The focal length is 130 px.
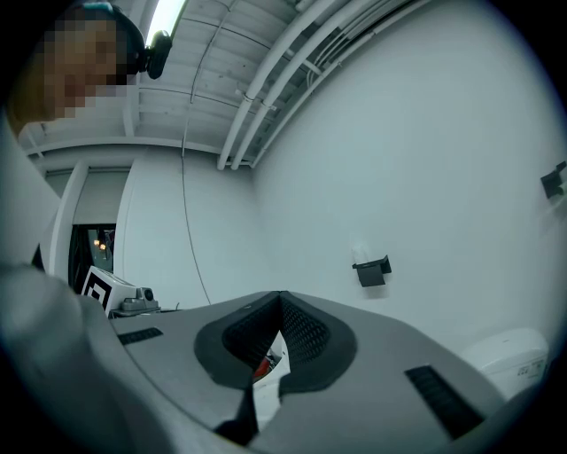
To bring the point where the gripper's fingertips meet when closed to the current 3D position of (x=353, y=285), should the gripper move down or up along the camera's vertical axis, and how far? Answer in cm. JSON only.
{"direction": "down", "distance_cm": 33.5}

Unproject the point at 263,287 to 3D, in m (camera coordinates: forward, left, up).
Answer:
(1.393, 0.208, -0.694)

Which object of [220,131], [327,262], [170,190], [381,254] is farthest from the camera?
[220,131]

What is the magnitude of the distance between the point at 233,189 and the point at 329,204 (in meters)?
1.304

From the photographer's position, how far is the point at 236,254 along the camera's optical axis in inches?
54.91

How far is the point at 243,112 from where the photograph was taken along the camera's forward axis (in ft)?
3.364

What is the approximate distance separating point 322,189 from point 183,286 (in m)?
1.458

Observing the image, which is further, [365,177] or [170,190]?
[170,190]

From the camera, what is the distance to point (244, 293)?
1.263 metres

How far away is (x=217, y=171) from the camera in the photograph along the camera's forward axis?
1.687 meters

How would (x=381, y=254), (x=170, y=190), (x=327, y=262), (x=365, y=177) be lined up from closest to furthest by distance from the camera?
(x=381, y=254)
(x=365, y=177)
(x=327, y=262)
(x=170, y=190)

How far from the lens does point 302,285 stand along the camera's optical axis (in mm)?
1128

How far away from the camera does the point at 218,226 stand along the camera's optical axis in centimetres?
140.2

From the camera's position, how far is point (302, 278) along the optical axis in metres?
1.128

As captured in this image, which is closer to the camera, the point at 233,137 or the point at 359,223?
the point at 359,223

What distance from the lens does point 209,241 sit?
1.286 meters

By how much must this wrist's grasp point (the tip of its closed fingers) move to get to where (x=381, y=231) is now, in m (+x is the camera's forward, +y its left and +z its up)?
(0.539, -0.556, 0.014)

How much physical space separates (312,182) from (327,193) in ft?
0.610

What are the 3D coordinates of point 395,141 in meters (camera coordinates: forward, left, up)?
(0.541, -0.632, 0.466)

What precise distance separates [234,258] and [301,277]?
725mm

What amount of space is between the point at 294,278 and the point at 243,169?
5.619ft

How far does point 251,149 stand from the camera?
1881mm

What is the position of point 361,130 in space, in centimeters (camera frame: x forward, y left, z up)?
(69.4, -52.0, 61.6)

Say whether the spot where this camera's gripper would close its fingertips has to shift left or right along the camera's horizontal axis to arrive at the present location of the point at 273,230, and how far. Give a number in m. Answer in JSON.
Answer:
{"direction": "left", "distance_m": 0.096}

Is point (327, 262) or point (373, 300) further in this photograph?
point (327, 262)

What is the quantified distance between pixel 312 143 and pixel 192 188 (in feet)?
4.601

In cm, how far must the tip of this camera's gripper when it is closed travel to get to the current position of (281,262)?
131.9
